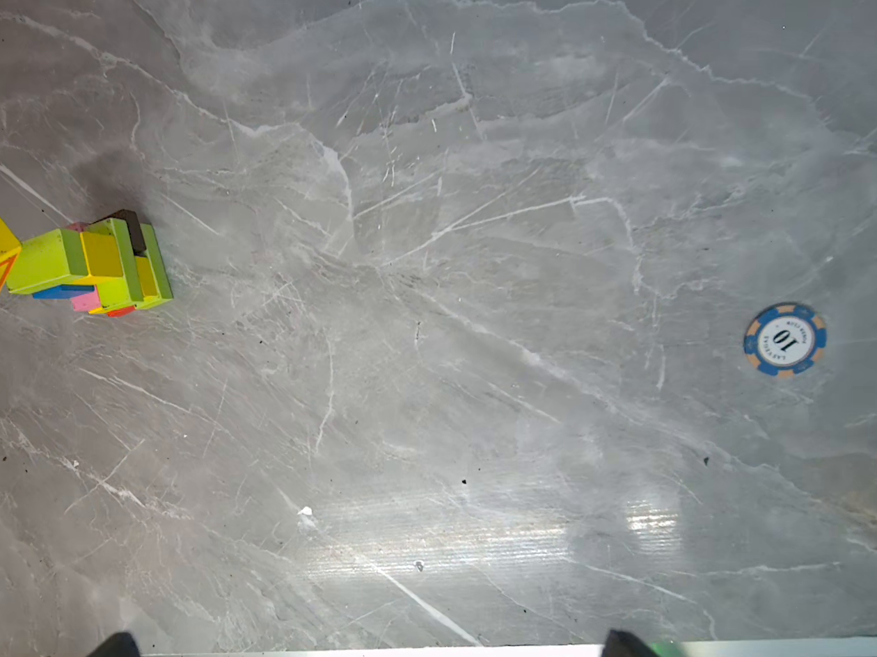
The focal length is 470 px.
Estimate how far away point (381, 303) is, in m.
0.35
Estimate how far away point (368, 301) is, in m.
0.35
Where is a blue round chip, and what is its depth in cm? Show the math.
Position in the image: (786, 334)
Edges: (759, 314), (812, 366)
Size in pixels = √((812 - 759)² + (366 - 314)²) = 74 px
Actual size ≈ 4.2 cm
Distance from the camera = focal length · actual size / size in pixels = 470 · 4.2 / 74 = 26.7 cm
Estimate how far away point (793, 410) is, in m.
0.29
